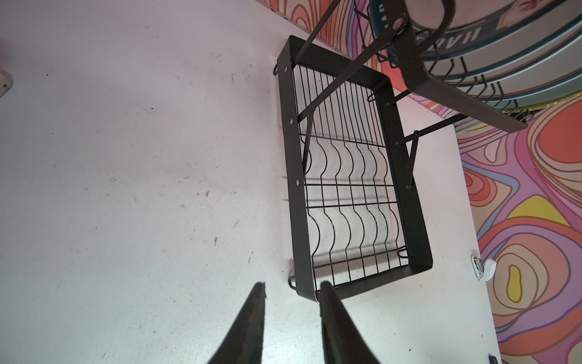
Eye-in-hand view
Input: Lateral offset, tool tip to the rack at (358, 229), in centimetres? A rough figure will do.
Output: 13 to the right
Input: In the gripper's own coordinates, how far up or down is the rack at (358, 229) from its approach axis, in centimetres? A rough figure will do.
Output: 17 down
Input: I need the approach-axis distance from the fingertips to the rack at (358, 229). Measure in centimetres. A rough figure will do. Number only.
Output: 25
